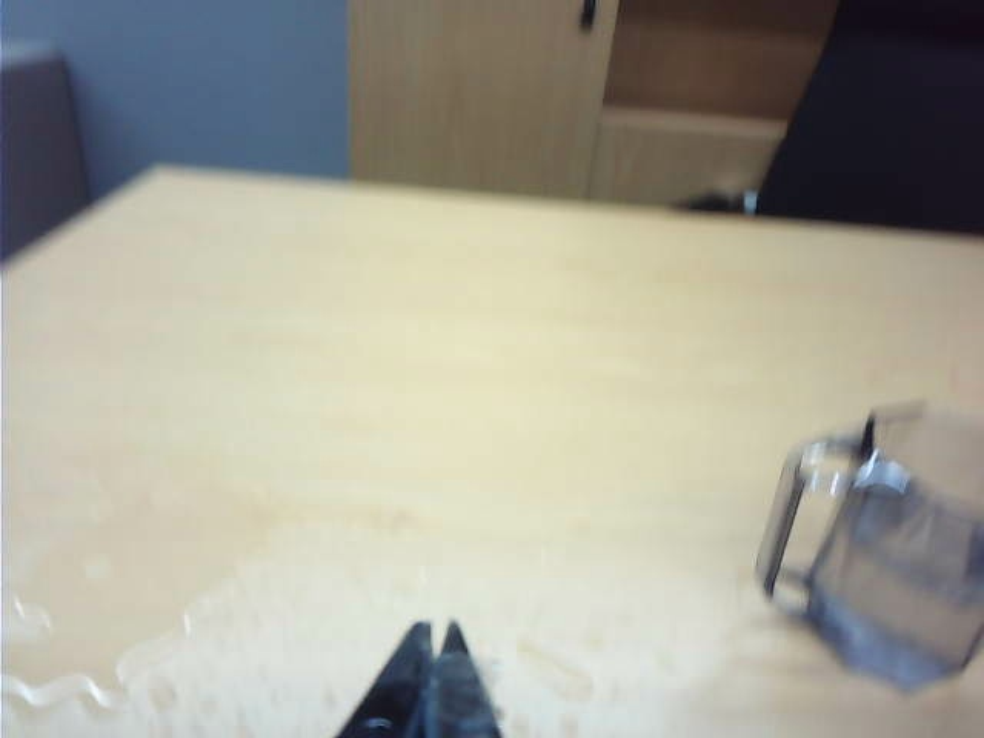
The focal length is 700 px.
Q: How far is the mug at (884, 555) from the end of the gripper fingers? Report lengths in centimetres. No need to be exact.
A: 24cm
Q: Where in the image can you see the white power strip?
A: no white power strip in this image
